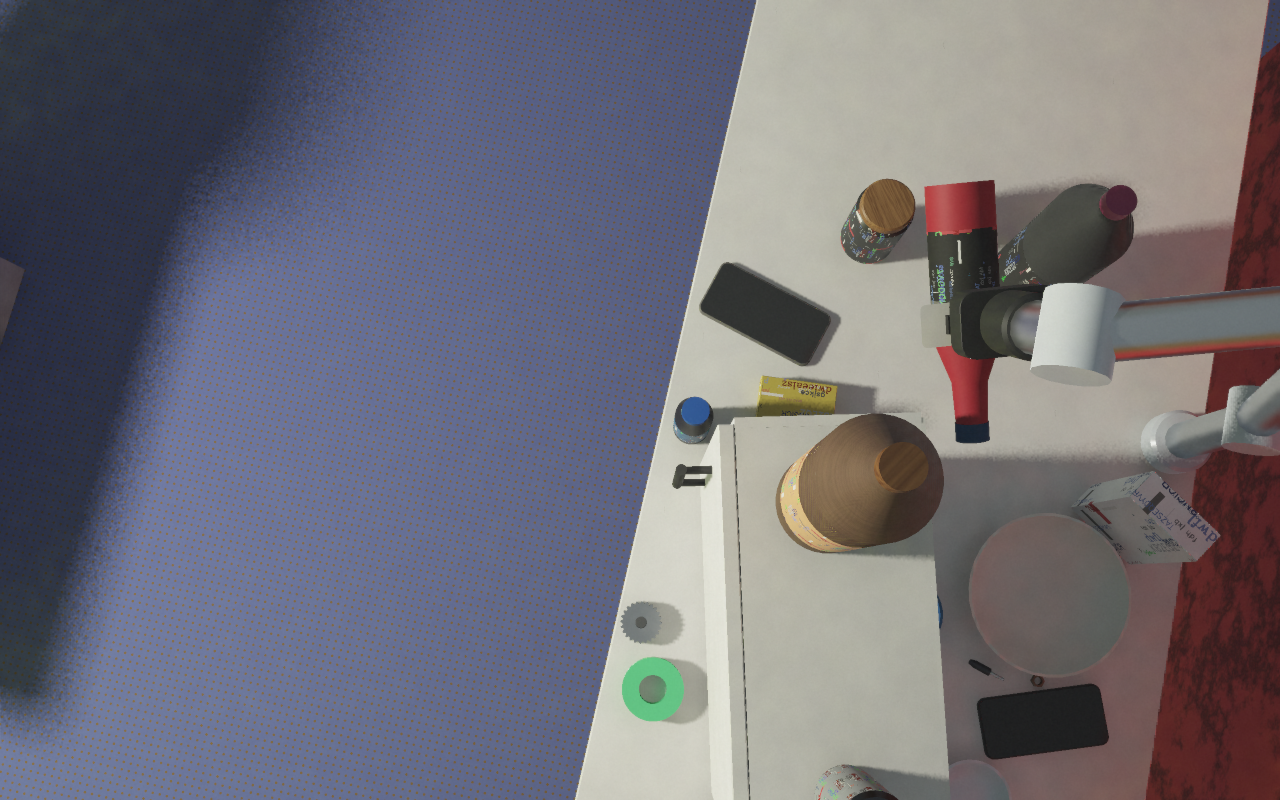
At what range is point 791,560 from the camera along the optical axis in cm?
101.3

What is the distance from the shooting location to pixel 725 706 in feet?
3.406

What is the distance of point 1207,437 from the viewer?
1.256 meters

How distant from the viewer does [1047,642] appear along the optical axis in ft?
4.416

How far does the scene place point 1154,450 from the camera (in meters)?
1.355

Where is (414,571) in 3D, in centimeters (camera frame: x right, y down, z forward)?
(-43.2, 32.9, 225.5)

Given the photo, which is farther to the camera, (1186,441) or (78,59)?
(78,59)

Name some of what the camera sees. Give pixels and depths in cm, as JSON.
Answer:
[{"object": "bowl", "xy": [1050, 595], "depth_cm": 135.8}, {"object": "jar", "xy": [878, 221], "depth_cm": 129.5}]

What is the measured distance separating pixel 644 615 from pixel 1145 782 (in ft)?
1.954

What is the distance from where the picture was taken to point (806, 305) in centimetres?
140.8

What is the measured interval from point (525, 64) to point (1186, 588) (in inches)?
62.31

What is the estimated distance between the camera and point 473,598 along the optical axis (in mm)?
2246

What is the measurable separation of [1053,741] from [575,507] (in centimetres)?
112.8

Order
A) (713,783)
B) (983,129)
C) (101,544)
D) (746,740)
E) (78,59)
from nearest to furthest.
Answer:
(746,740), (713,783), (983,129), (101,544), (78,59)

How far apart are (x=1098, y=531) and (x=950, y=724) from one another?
28.1cm

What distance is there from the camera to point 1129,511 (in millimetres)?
1239

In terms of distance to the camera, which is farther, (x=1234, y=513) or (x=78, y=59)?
(x=78, y=59)

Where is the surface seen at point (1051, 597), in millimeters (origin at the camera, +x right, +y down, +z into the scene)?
(475, 228, 1357)
